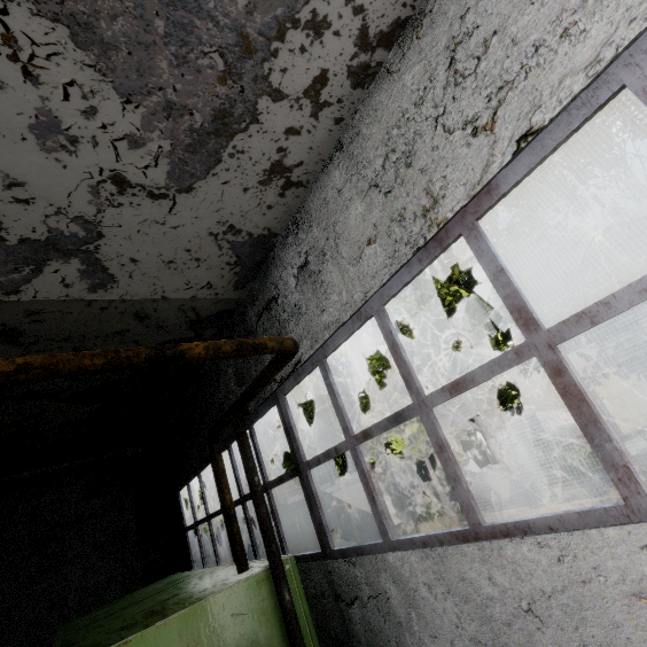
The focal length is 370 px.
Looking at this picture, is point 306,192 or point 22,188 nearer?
point 22,188

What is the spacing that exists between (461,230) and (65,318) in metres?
5.48

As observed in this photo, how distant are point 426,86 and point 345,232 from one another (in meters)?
1.59

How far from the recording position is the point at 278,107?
371 cm

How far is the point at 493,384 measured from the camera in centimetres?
3398

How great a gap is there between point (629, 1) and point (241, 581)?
17.0 feet

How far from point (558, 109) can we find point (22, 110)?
4.01 m

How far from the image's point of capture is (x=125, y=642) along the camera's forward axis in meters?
2.88

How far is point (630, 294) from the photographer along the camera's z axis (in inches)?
85.6

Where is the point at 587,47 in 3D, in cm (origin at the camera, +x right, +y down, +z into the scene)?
(167, -173, 227)

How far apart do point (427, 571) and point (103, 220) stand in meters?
5.03

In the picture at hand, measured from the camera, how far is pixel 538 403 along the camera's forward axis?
943 inches

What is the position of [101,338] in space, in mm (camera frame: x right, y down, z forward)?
(-3655, 259, 6245)

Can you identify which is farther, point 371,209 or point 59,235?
point 59,235

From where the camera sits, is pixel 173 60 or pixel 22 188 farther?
pixel 22 188

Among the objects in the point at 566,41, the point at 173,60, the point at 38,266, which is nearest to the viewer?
the point at 566,41

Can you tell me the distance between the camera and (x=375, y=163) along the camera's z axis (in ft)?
12.5

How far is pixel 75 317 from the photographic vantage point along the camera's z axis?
18.1 feet

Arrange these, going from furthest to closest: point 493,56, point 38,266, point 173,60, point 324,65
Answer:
point 38,266 → point 324,65 → point 173,60 → point 493,56

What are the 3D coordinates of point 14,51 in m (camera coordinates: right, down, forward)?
(-2.17, -1.91, 2.73)

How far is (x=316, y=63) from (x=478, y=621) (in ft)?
17.1

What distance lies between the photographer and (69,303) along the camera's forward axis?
522 centimetres

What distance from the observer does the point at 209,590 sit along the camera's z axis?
3.63m
